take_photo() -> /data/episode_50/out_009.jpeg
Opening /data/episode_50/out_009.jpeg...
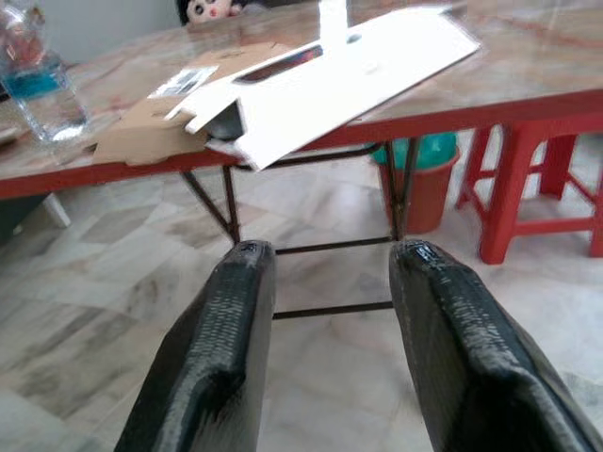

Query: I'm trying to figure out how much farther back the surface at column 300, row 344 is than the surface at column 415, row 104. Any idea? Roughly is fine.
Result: Approximately 67 centimeters.
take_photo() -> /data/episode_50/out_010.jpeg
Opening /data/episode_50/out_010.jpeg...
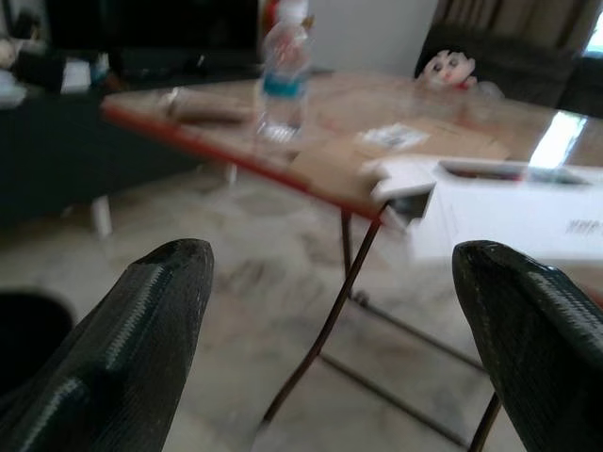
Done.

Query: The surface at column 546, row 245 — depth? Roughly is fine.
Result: I'd estimate 27 centimeters.
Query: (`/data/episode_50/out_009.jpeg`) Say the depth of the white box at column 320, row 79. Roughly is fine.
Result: I'd say 30 centimeters.
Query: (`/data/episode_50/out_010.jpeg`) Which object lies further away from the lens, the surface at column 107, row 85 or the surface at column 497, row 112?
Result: I think the surface at column 107, row 85.
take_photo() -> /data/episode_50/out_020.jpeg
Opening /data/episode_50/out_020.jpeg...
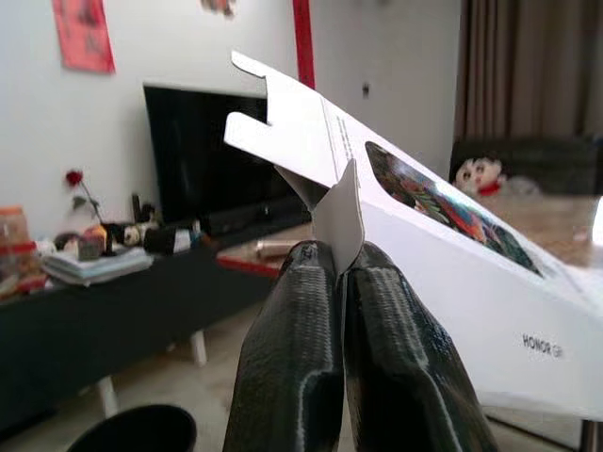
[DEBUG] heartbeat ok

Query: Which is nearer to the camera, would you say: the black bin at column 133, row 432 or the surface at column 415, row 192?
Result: The surface at column 415, row 192 is closer.
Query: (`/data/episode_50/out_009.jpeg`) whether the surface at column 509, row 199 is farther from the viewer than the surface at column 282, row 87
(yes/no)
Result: yes
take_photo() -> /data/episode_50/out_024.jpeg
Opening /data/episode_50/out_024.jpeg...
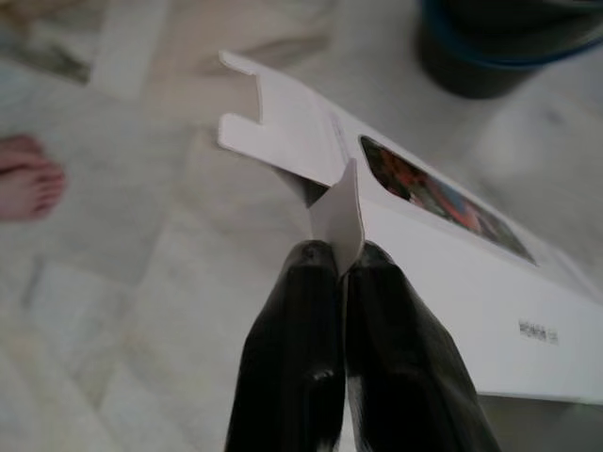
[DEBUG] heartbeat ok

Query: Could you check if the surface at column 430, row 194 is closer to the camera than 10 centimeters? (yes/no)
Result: no
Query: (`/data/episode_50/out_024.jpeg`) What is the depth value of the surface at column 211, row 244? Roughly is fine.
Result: Around 68 centimeters.
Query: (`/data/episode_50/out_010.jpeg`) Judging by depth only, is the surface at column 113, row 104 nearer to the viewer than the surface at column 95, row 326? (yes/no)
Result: no
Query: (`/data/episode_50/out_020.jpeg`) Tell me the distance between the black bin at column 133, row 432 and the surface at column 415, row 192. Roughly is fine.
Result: They're about 100 centimeters apart.
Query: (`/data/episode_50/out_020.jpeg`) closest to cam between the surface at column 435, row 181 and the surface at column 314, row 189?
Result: The surface at column 314, row 189 is closer.
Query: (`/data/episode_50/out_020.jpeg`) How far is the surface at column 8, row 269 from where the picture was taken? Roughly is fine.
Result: 106 centimeters or so.
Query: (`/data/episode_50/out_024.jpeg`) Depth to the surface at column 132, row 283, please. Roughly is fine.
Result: 69 centimeters, roughly.
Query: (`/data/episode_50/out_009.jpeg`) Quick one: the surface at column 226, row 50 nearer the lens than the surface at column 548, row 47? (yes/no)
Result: no
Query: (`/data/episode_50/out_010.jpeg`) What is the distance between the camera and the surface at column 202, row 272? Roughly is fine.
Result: The surface at column 202, row 272 sits about 9 centimeters away.
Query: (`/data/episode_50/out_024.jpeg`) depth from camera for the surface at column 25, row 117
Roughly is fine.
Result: About 84 centimeters from the camera.
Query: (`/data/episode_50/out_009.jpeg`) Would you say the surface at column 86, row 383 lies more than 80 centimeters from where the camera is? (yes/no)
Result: yes
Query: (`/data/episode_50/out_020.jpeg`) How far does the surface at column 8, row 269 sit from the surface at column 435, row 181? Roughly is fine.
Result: Around 126 centimeters, point to point.
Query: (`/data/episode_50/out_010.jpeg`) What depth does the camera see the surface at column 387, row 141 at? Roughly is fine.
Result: Maybe 43 centimeters.
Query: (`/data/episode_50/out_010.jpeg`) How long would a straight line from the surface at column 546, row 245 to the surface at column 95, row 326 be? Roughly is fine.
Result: It comes to 29 centimeters.
